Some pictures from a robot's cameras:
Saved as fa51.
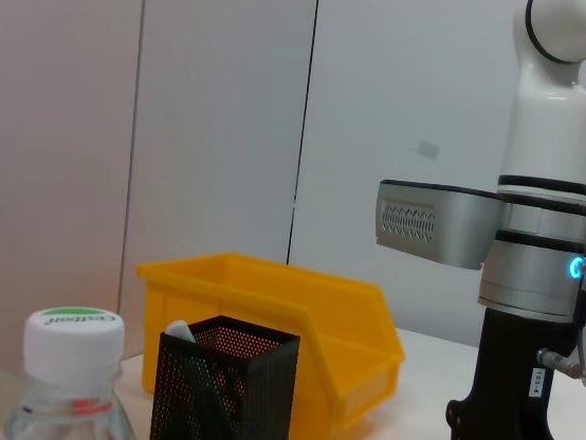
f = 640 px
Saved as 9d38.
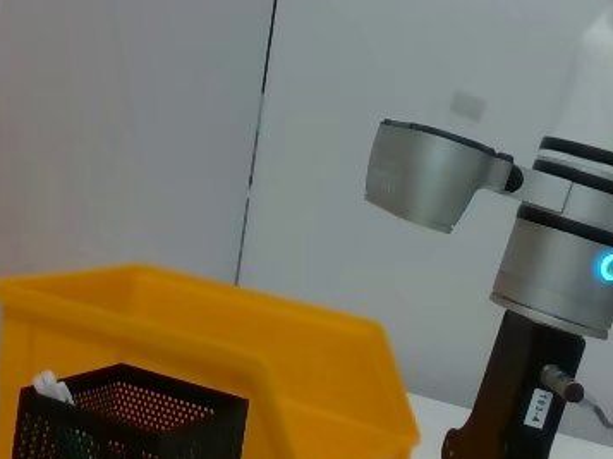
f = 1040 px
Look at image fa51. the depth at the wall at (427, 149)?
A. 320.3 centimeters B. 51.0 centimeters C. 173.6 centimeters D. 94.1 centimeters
D
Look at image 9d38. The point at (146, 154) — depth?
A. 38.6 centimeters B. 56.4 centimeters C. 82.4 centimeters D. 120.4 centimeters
C
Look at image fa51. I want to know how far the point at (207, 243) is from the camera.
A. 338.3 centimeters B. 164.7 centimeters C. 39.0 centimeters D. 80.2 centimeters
D
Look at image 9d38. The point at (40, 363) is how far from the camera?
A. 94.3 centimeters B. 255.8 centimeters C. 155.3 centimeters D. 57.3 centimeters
D
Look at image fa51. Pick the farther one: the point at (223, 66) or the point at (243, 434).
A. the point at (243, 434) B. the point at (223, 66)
B
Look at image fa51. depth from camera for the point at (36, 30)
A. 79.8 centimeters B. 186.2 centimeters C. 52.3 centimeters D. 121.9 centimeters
C
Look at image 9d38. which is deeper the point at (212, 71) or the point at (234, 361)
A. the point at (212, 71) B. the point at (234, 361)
A
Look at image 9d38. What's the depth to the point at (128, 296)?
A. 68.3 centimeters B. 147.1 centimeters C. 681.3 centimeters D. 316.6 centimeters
A
